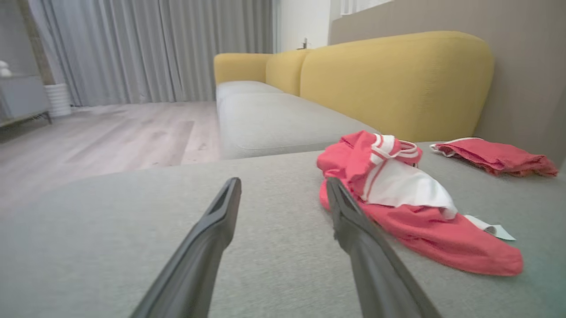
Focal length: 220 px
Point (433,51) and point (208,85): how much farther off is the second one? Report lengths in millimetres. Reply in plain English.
Looks like 2808 mm.
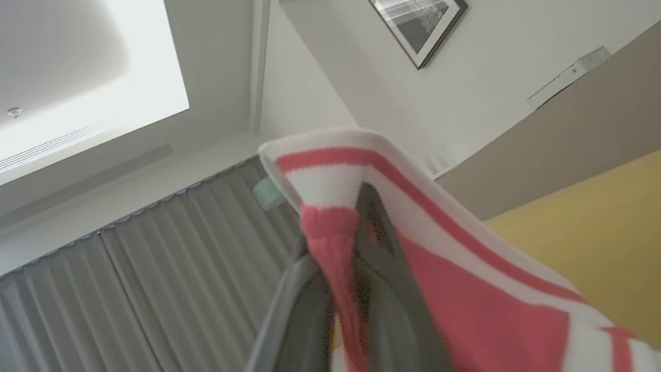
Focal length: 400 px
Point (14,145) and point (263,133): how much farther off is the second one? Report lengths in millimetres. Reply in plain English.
Looks like 1058 mm.
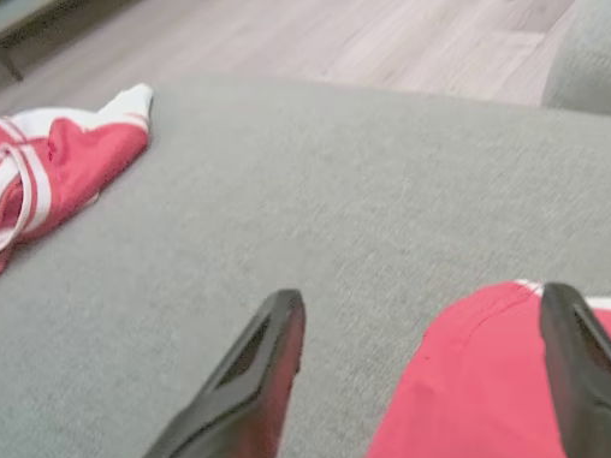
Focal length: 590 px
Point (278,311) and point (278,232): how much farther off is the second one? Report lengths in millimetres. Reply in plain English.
Looks like 223 mm.
